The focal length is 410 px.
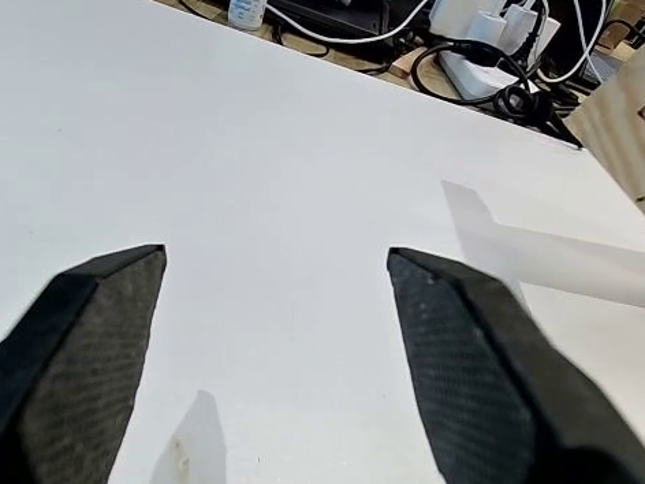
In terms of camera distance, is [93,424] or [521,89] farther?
[521,89]

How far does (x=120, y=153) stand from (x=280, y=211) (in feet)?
0.315

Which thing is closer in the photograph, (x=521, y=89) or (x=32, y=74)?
(x=32, y=74)

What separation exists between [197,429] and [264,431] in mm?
23

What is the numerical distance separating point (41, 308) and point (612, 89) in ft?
0.978

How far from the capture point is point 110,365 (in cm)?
6.8

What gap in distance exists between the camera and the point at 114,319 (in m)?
0.070

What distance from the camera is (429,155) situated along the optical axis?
351mm

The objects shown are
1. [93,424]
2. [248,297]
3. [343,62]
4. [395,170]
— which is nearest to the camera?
[93,424]

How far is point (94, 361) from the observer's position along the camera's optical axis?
0.063m

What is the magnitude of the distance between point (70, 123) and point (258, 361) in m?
0.181

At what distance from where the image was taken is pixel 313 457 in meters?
0.143

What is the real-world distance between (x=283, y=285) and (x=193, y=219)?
0.192 feet

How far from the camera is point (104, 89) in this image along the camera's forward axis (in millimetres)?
265

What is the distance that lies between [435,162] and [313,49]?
8.57 inches

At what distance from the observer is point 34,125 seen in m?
0.217

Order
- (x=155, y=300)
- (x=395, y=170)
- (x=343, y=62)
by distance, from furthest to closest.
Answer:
1. (x=343, y=62)
2. (x=395, y=170)
3. (x=155, y=300)

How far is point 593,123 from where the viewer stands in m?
0.257

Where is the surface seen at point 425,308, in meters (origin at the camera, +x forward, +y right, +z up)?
(0.083, 0.020, -0.013)

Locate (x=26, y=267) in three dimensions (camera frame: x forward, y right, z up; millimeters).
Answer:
(155, -119, -10)

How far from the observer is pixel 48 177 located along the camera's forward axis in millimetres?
194

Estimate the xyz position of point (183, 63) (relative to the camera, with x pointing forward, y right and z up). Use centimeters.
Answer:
(32.9, -11.3, 14.5)

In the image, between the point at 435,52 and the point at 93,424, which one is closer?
the point at 93,424
